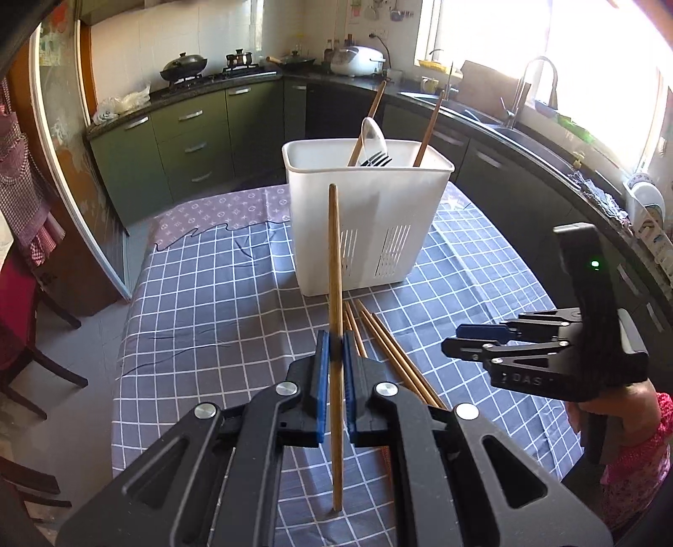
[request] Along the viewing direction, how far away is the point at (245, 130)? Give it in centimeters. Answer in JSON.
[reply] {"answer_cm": 143.8}
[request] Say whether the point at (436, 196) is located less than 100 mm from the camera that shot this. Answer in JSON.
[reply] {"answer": false}
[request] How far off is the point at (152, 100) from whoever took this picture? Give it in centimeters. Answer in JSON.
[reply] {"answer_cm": 100.3}
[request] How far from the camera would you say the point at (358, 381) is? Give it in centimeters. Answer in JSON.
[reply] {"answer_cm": 8.6}
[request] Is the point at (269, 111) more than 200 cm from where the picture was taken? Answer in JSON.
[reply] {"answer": false}
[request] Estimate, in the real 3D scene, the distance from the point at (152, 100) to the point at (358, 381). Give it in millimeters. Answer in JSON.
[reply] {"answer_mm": 1813}
